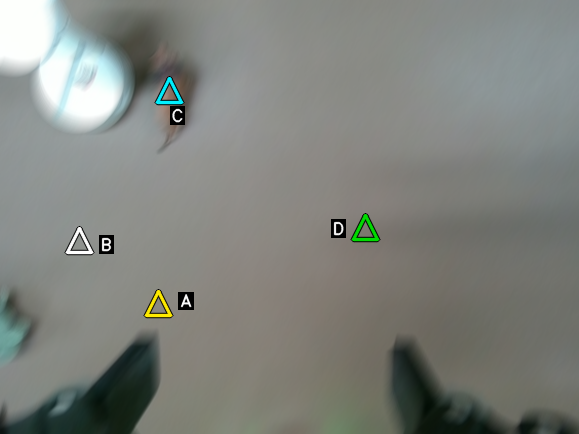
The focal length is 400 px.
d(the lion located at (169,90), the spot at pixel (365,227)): 0.342 m
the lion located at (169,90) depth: 0.525 m
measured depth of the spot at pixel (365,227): 0.614 m
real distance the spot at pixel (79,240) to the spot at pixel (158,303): 0.158 m
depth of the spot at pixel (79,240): 0.632 m
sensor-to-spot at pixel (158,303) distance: 0.651 m
